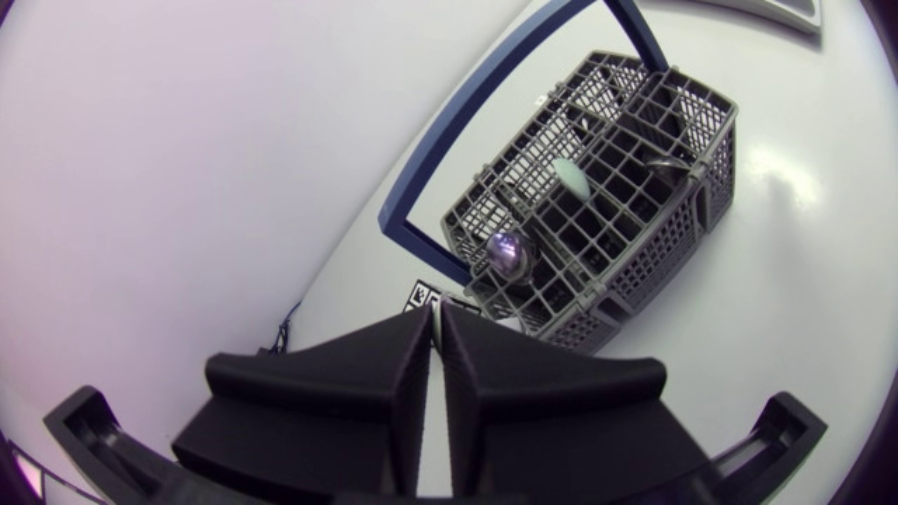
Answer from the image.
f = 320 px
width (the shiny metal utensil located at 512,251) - 3.2 cm
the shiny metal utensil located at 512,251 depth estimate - 18.5 cm
